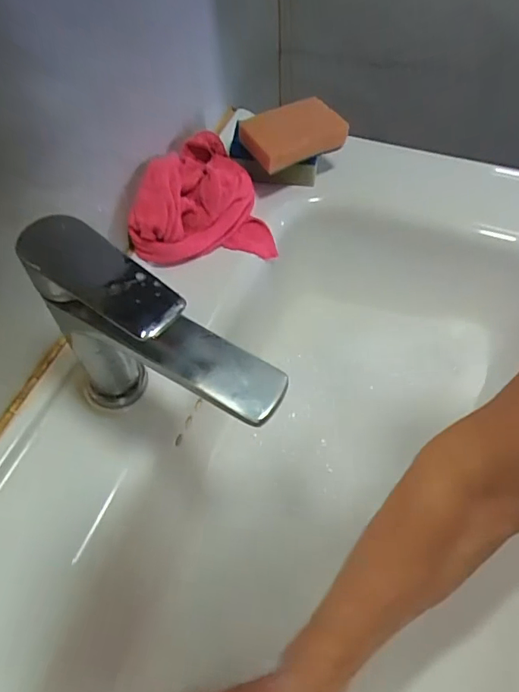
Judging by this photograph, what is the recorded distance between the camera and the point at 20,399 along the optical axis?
0.413 m

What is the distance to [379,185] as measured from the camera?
575 millimetres

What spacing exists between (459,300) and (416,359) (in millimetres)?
83

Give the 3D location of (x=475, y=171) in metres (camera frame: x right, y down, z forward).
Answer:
(0.241, -0.196, 0.554)

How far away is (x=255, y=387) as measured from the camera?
27.7 centimetres

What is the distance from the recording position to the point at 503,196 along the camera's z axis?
0.546 metres

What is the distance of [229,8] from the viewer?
720 mm

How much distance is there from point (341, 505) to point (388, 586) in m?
0.153

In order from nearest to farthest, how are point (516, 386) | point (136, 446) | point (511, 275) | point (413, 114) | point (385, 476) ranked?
1. point (516, 386)
2. point (136, 446)
3. point (385, 476)
4. point (511, 275)
5. point (413, 114)

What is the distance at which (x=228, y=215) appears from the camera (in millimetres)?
506

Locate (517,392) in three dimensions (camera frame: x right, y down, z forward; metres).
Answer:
(0.144, 0.026, 0.276)

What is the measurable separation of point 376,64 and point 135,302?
60.5 centimetres

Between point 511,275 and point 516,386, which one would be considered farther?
point 511,275

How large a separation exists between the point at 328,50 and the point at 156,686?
2.658ft

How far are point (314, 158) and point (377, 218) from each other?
0.343 ft

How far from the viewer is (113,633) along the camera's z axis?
16.74 inches

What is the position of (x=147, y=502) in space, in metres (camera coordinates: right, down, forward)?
(-0.102, 0.142, 0.449)

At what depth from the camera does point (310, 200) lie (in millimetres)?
573

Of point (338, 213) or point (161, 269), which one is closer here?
point (161, 269)

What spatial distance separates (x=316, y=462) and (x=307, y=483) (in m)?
0.023

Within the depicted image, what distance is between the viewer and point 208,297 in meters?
0.552

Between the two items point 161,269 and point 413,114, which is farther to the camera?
point 413,114

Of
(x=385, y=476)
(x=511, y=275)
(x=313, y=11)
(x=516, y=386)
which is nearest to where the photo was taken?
(x=516, y=386)
